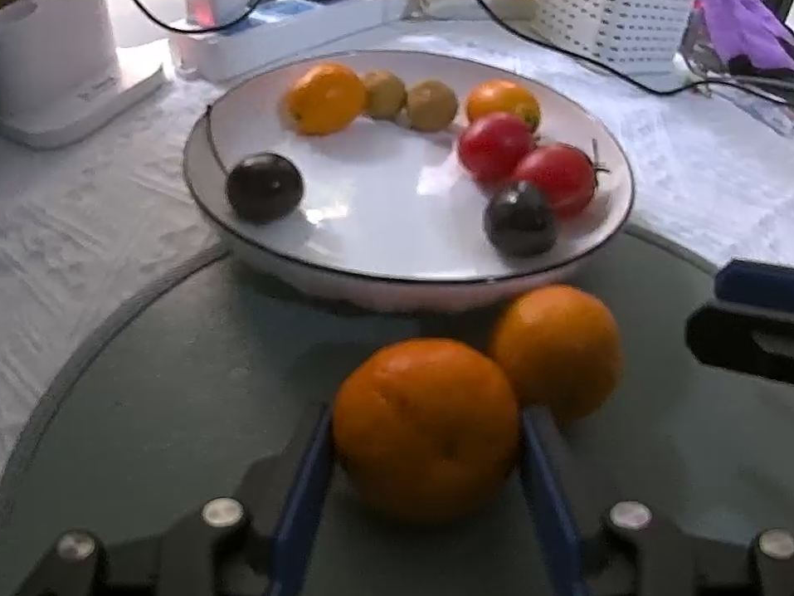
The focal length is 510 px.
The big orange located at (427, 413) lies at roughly 10.3 centimetres from the camera.
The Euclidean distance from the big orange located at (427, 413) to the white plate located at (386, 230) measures 9.8 centimetres.
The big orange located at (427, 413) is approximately 4.2 centimetres in width.
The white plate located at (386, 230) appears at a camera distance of 18.8 centimetres.
